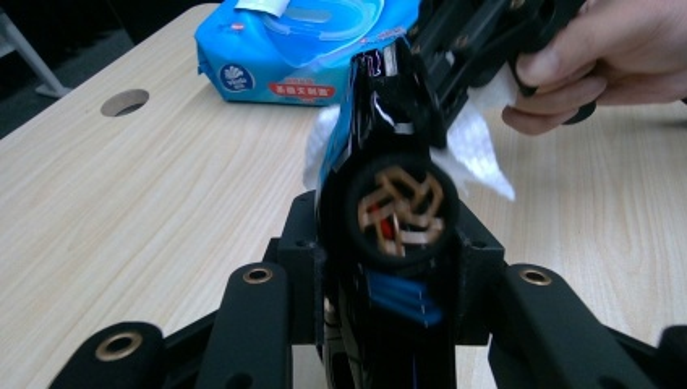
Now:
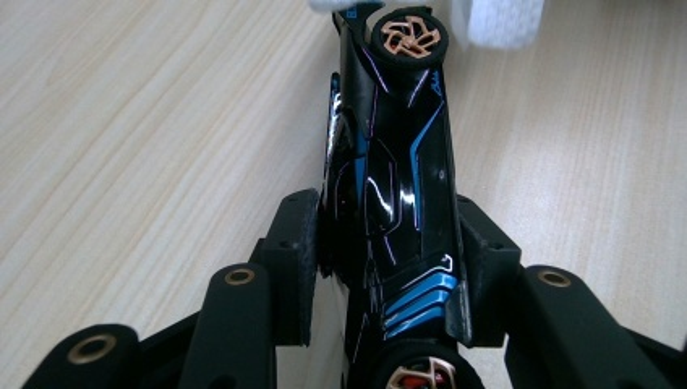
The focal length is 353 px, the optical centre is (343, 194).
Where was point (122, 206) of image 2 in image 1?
hidden
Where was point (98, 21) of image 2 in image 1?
[113, 196]
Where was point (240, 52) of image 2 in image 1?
[219, 216]
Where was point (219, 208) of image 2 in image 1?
hidden
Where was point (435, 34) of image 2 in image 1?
moved
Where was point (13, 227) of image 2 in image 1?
[24, 373]
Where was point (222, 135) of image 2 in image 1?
[201, 283]
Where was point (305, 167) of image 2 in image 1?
hidden
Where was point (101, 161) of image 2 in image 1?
[104, 309]
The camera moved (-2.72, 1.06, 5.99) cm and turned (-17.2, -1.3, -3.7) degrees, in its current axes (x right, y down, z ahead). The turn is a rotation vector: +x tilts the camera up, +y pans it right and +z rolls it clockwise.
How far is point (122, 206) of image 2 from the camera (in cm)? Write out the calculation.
In image 1: hidden, so can't triangulate
Depth ≈ 15.8 cm
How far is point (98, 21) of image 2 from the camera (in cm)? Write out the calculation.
In image 1: (113, 196)
Lens distortion: small
With the camera's turn undone = (113, 196) rotated by (17.2, 1.3, 3.7) degrees = (117, 72)
Disparity in y = 72 - 21 = 51 px
Pixels from centre = 72 - 194 = -122 px
Depth = (focal length * move down - pixels from centre * move ahead) / disparity = (353 * 1.06 - (-122) * 5.99) / 51 = (374.18 - (-730.78)) / 51 = 1104.96 / 51 = 21.7 cm
